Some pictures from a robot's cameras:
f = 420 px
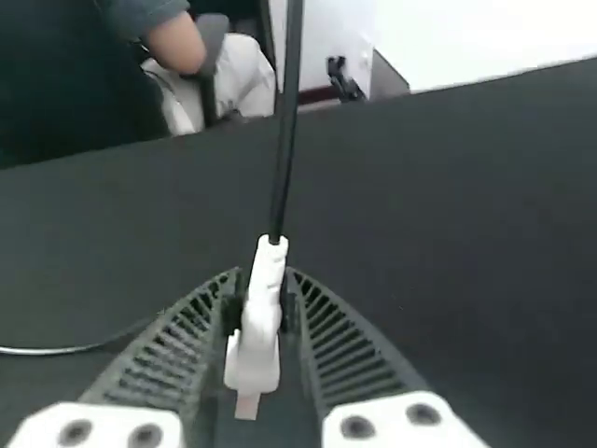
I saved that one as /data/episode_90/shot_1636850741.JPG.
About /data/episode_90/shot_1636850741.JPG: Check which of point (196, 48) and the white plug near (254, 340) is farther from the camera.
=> point (196, 48)
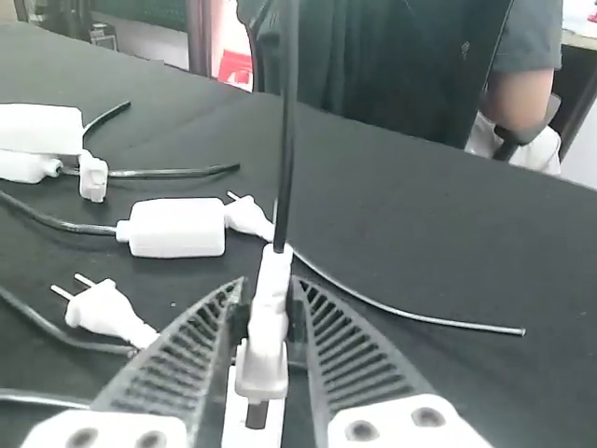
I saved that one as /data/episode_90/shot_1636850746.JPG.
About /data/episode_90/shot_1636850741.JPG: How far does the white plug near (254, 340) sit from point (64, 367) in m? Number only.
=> 0.180
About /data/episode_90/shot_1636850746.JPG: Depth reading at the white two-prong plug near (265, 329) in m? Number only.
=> 0.123
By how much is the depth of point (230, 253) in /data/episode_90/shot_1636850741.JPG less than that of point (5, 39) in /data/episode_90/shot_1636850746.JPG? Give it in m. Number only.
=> 0.159
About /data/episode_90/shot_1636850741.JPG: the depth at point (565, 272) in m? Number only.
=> 0.245
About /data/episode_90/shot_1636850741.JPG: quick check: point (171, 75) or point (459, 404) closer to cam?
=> point (459, 404)
